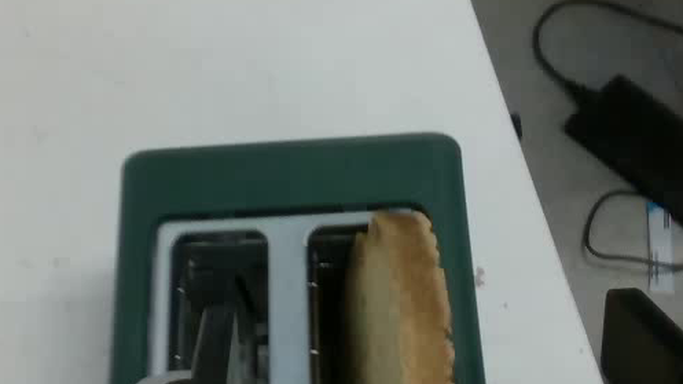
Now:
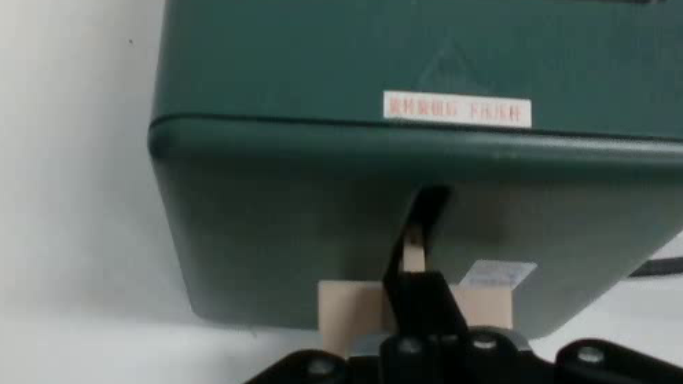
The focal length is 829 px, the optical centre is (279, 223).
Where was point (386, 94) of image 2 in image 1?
out of view
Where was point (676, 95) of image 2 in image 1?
out of view
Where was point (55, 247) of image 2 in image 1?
out of view
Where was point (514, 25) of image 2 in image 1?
out of view
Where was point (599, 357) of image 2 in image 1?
out of view
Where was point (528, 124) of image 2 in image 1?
out of view
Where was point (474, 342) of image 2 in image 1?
out of view
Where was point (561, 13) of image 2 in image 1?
out of view
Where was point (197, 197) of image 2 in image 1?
out of view
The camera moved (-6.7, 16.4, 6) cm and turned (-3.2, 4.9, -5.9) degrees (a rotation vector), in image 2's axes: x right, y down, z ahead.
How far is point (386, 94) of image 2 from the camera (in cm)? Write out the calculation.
Match in image 1: out of view, so can't triangulate
Depth by eye ≈ 17.3 cm
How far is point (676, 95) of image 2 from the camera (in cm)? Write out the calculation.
Match in image 1: out of view, so can't triangulate
Depth by eye ≈ 17.5 cm
